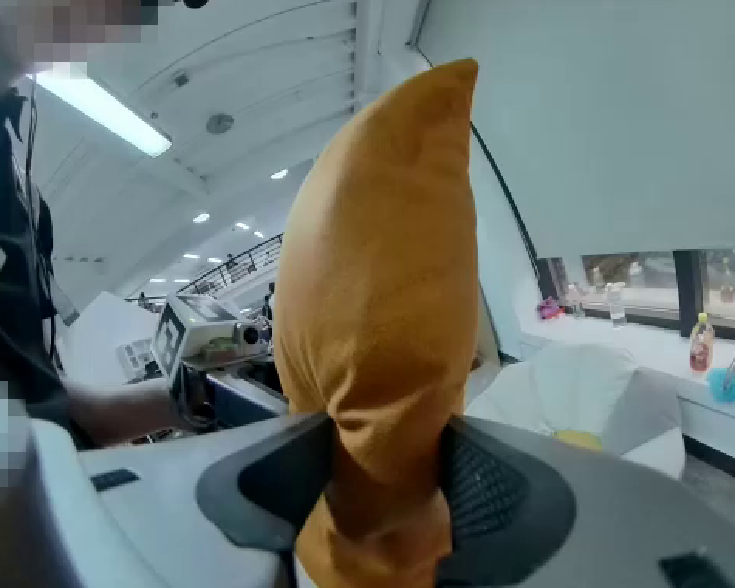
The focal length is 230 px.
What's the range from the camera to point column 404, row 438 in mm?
73

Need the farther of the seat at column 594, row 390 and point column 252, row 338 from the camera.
seat at column 594, row 390

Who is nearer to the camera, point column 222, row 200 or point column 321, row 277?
point column 321, row 277

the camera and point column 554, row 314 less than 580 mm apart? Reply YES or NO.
NO

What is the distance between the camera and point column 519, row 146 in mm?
1049

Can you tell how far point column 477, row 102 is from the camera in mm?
1164

